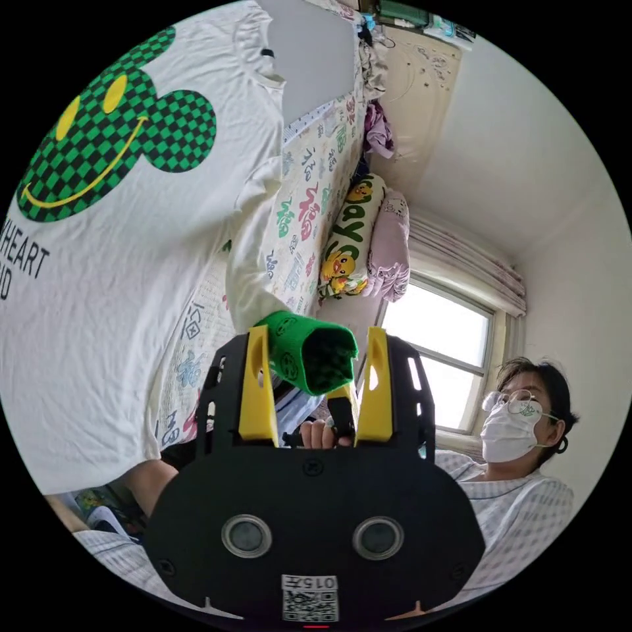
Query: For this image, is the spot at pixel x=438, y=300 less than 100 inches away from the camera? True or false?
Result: true
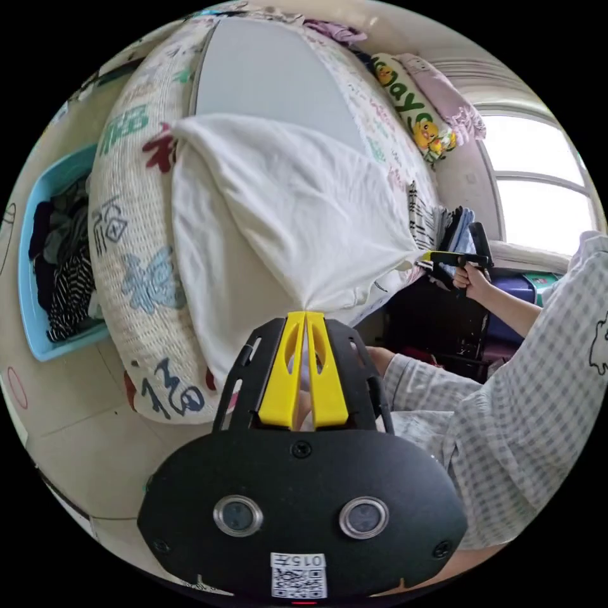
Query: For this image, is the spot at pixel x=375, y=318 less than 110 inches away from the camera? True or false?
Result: true
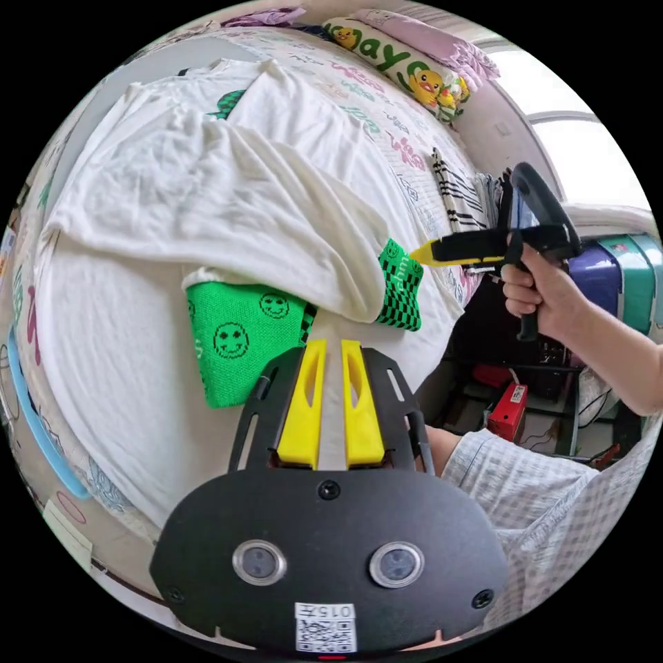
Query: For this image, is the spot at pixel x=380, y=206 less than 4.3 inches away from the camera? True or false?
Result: false
